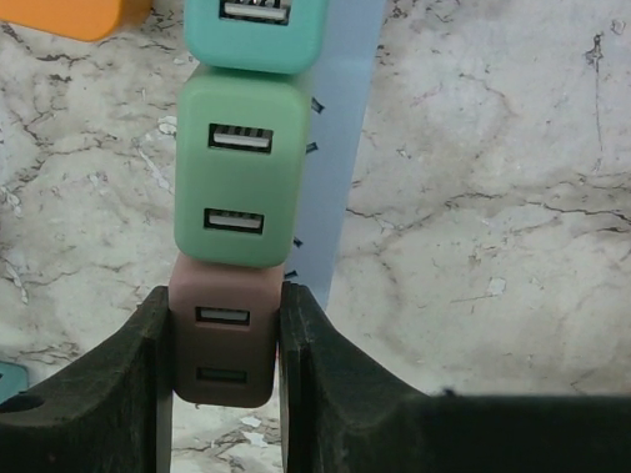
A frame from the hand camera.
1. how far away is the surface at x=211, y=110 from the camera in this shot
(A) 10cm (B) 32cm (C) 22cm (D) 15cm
A
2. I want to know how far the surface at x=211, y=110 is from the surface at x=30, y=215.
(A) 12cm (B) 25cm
A
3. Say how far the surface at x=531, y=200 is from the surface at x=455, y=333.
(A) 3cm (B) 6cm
B
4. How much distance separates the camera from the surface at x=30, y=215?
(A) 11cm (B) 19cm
B
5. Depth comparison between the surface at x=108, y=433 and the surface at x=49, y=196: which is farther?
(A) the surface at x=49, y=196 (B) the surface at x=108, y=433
A
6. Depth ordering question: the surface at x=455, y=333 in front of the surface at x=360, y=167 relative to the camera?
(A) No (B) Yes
A
